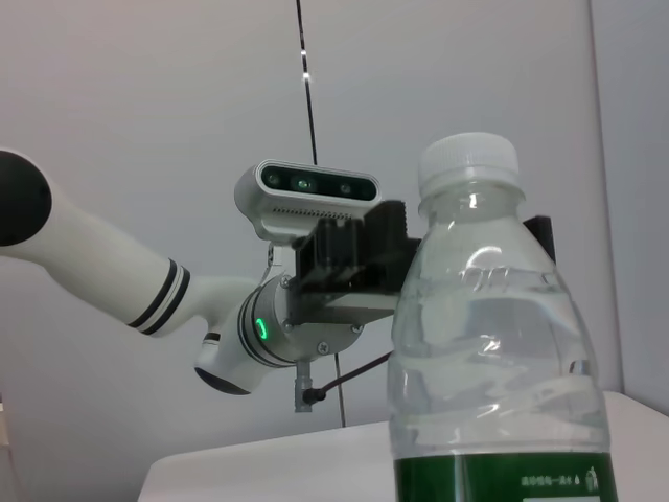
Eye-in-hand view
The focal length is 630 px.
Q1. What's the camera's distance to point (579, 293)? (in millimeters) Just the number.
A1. 840

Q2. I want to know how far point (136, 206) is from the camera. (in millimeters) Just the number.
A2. 766

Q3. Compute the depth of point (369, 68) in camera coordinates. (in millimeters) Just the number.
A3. 794

